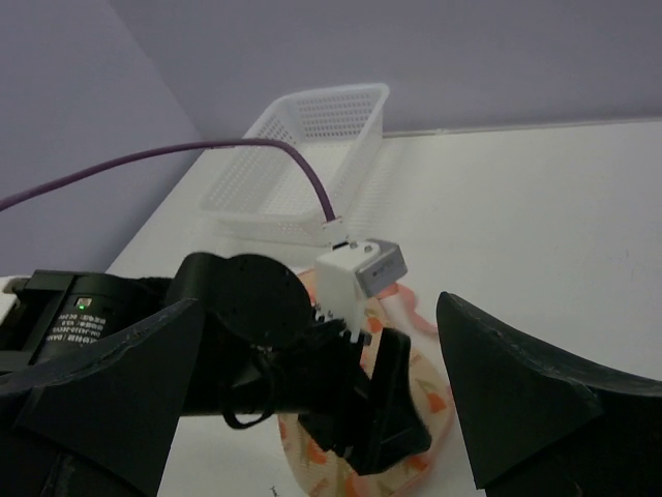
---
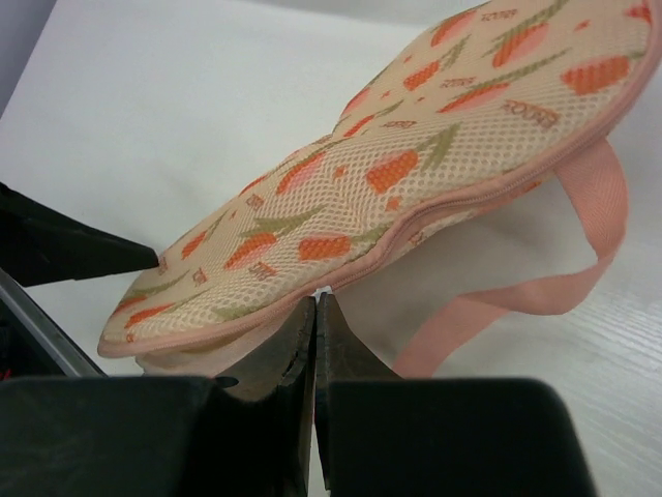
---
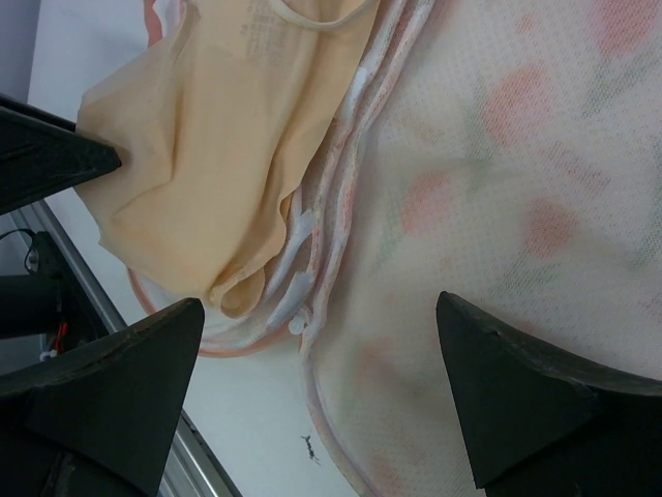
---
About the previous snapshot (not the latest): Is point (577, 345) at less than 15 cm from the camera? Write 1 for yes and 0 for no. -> 0
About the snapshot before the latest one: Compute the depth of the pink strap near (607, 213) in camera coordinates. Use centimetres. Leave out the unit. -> 21.6
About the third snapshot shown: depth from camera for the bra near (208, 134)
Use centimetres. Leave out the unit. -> 20.5
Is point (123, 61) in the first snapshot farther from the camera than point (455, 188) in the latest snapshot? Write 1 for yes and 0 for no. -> 1
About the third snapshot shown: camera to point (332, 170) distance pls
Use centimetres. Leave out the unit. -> 19.6
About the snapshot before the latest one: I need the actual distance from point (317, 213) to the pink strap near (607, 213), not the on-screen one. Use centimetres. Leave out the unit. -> 15.9
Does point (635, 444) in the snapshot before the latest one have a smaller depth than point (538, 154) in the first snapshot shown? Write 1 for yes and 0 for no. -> 1
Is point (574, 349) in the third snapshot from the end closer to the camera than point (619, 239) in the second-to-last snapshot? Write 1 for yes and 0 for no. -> 0
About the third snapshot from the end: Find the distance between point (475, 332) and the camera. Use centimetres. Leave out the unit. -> 11.1
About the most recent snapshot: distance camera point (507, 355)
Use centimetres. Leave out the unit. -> 9.1
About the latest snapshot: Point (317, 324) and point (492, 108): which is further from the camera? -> point (317, 324)
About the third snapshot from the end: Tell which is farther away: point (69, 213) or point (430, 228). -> point (69, 213)
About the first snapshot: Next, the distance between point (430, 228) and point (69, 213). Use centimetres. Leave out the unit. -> 69.5
